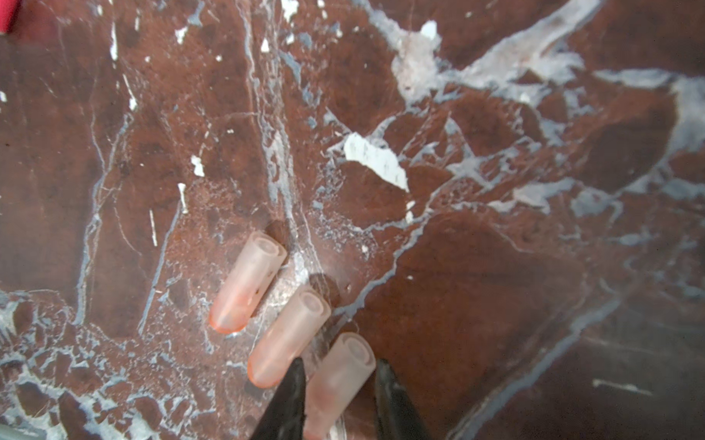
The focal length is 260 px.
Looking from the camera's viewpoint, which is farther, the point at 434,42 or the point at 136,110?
the point at 136,110

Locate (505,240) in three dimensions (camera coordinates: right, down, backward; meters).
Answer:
(0.050, 0.007, -0.090)

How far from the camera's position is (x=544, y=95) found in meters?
0.08

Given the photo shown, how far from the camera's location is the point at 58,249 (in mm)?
123

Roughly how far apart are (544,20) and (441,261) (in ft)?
0.25

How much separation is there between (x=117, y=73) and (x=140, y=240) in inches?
2.75

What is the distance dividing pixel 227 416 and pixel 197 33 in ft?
0.51

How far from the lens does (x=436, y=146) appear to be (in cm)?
9.0

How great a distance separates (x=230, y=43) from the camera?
0.10m

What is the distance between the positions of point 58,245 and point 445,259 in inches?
7.26

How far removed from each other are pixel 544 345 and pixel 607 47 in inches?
3.43

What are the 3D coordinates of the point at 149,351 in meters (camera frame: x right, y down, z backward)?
(-0.098, 0.059, -0.119)

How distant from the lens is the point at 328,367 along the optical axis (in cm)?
9.4

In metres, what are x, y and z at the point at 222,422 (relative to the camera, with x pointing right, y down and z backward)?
(-0.060, 0.087, -0.115)

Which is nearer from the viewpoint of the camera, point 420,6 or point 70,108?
point 420,6

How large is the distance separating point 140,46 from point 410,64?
0.367 ft

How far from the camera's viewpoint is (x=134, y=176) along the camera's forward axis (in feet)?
0.36

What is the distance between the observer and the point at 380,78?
0.09 meters

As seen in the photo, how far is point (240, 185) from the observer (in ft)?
0.34

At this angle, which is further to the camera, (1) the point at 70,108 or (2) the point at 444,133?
(1) the point at 70,108

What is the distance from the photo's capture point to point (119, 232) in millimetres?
116
